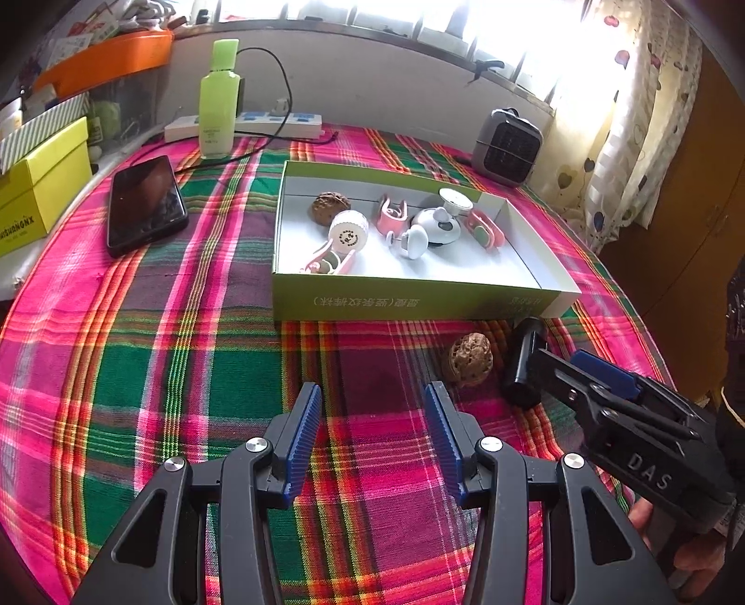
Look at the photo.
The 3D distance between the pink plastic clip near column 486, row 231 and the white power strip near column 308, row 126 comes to 299 mm.
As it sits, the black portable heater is 119 mm tall.
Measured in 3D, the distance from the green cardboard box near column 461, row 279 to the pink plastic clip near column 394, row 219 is 71 mm.
